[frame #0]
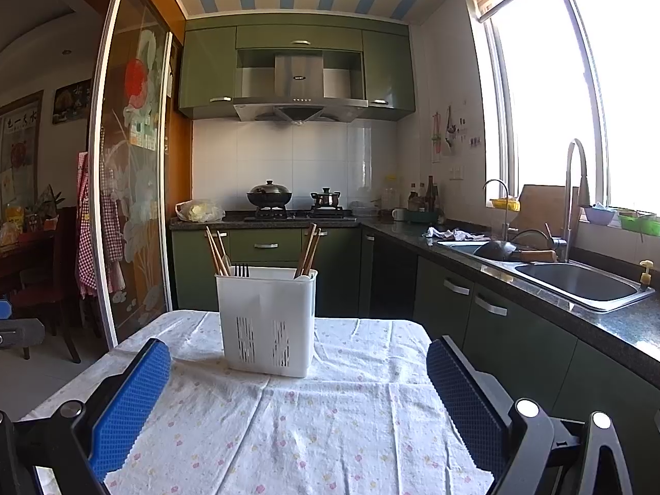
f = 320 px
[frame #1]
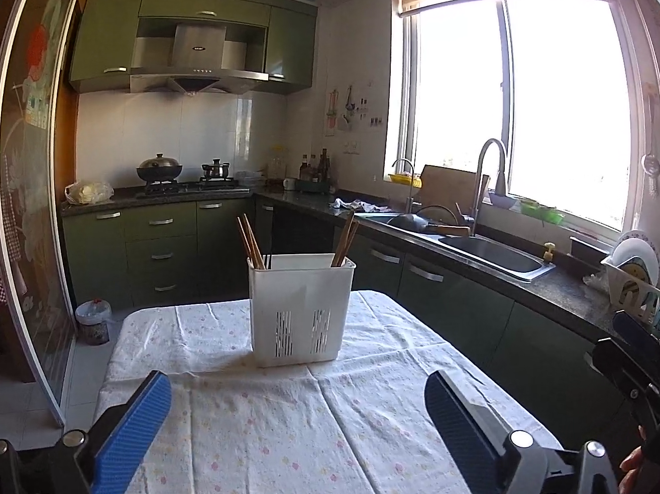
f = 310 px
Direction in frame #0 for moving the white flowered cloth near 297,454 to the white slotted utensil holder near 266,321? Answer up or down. Up.
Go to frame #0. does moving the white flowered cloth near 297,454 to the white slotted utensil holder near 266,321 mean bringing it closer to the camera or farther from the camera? Farther.
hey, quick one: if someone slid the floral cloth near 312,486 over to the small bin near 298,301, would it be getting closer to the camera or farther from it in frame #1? Farther.
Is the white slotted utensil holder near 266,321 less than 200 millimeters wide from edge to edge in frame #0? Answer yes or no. Yes.
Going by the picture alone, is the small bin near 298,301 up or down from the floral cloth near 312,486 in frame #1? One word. Up.
